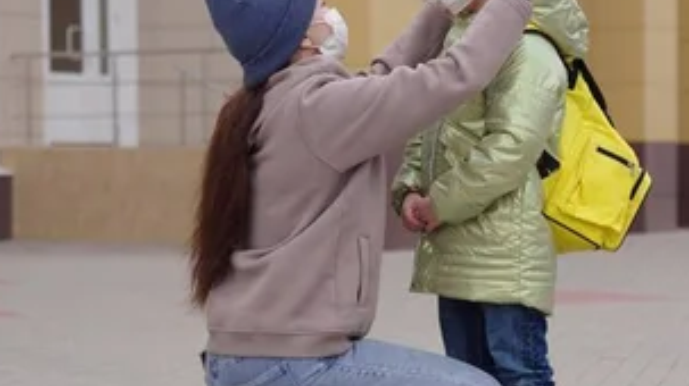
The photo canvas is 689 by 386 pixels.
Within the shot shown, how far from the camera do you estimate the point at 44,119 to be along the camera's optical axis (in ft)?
69.2

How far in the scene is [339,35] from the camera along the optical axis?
5.46 m

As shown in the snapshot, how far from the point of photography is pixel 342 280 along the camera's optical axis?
5156 millimetres

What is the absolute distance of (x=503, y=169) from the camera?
17.1 ft

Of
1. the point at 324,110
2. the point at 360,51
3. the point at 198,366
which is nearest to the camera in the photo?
the point at 324,110

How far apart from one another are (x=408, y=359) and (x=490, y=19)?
37.7 inches

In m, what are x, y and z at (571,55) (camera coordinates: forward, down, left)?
(5.52, -0.39, -0.65)

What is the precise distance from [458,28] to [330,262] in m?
0.84

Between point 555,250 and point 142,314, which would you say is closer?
point 555,250

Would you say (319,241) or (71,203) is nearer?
(319,241)

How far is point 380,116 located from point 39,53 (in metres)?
16.3

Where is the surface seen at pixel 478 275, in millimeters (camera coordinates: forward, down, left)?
(5365, 231, -373)

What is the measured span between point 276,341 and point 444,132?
2.69ft

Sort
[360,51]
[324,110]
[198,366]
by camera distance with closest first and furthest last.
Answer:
1. [324,110]
2. [198,366]
3. [360,51]

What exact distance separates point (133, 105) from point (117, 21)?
100 cm

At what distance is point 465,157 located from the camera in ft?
17.8

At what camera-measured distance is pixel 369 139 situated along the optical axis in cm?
508

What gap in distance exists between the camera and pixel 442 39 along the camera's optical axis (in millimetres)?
5682

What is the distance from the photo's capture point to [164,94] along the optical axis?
22.8 m

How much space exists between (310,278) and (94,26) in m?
17.7

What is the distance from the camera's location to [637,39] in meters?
24.8

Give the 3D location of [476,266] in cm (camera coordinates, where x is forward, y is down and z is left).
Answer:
(537, 21, -37)

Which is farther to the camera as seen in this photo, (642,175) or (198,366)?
(198,366)
